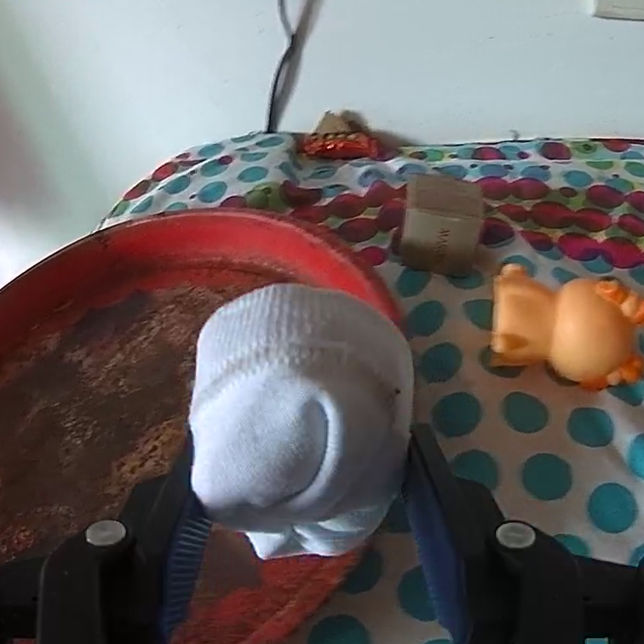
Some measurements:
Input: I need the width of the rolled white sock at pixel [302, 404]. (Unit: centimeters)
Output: 4.4 cm
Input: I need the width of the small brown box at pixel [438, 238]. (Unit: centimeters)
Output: 4.7 cm
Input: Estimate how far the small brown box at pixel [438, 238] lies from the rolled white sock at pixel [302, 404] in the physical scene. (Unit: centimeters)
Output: 23.0 cm
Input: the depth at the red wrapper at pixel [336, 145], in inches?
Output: 17.9 in
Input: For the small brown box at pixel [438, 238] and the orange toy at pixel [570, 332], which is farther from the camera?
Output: the small brown box
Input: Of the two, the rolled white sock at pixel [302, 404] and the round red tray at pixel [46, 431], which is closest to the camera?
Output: the rolled white sock
